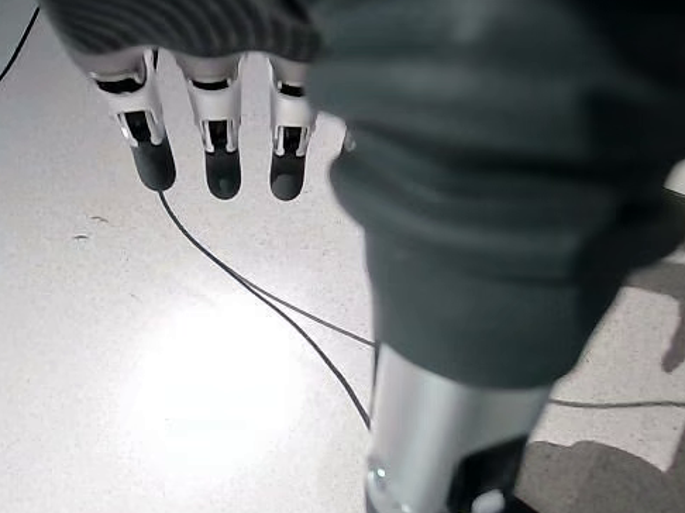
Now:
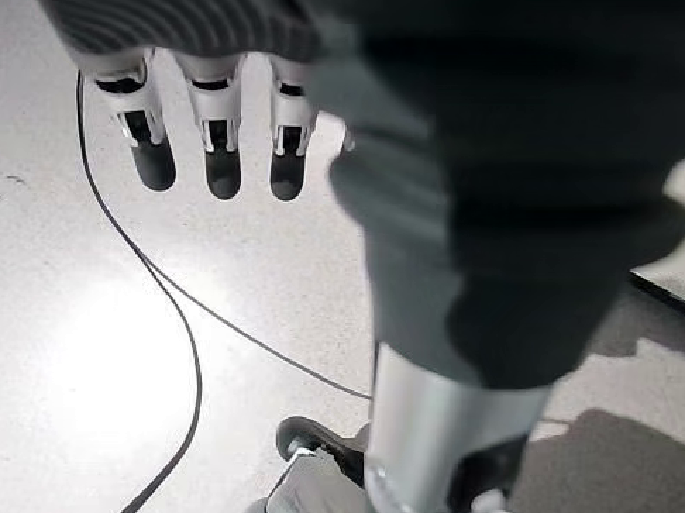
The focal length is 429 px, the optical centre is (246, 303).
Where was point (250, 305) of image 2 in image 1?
[340, 319]
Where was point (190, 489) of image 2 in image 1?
out of view
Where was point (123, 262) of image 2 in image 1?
[205, 288]
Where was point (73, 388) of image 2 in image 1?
[166, 417]
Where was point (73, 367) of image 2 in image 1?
[165, 396]
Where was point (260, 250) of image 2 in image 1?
[345, 261]
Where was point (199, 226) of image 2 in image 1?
[278, 243]
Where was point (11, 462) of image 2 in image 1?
[113, 495]
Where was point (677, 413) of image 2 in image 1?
out of view
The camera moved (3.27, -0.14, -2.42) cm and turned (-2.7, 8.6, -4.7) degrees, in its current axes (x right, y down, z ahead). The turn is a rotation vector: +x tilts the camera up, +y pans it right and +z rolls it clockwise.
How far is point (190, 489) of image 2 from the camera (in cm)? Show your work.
Same point in image 1: out of view, so can't triangulate
Depth ≈ 59.7 cm
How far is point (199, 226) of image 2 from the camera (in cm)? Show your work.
Same point in image 1: (278, 243)
Lens distortion: small
Without the rotation = (278, 243) rotated by (2.7, -8.6, 4.7) degrees = (219, 222)
Parallax in x = 219 - 199 = 20 px
Pixels from centre = 219 - 246 = -27 px
Depth = (focal length · move right - pixels from centre · move ahead) / parallax = (429 · 3.27 - (-27) · (-2.42)) / 20 = (1402.83 - 65.34) / 20 = 1337.49 / 20 = 66.9 cm
